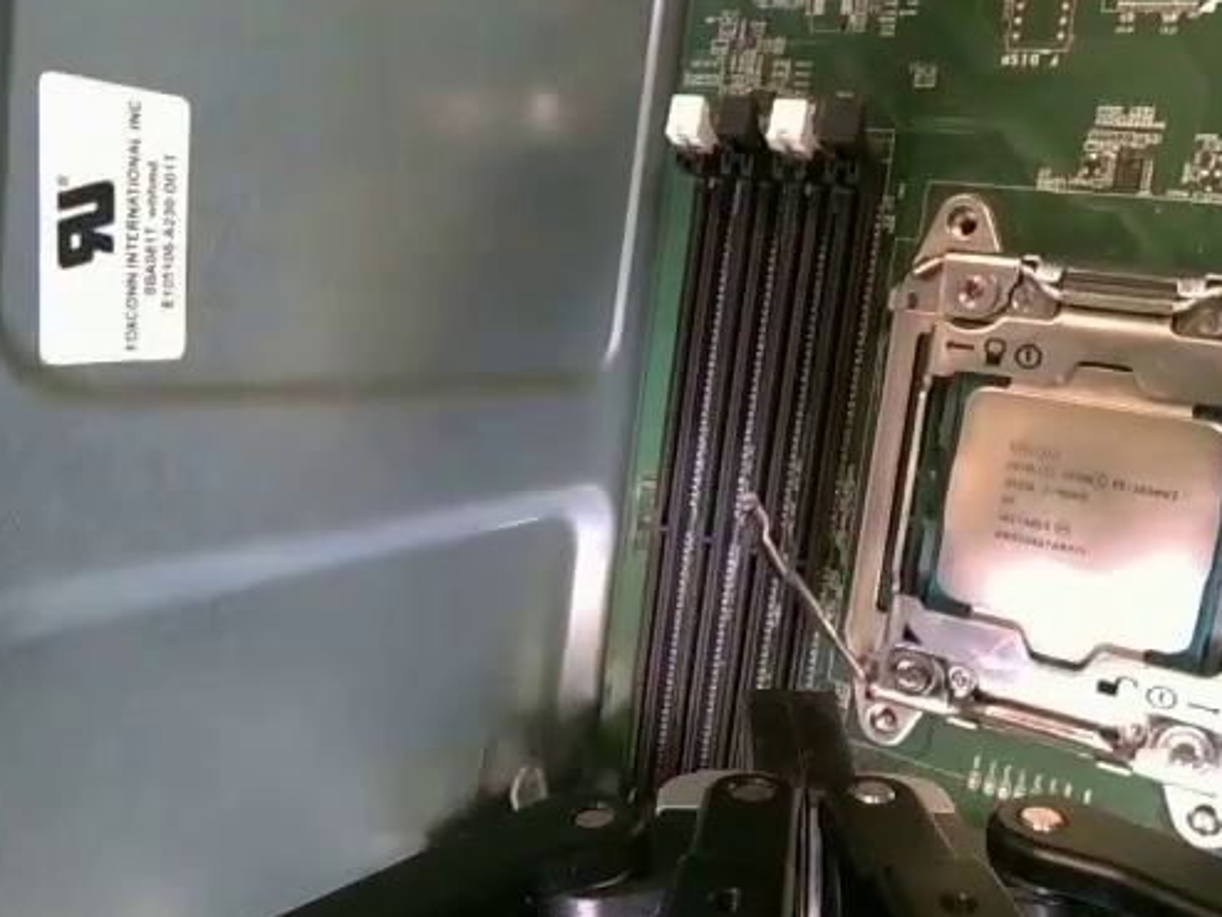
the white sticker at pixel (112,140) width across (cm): 1.5
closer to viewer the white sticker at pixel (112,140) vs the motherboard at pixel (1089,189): white sticker
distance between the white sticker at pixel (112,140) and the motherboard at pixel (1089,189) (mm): 142
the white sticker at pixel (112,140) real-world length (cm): 3.0
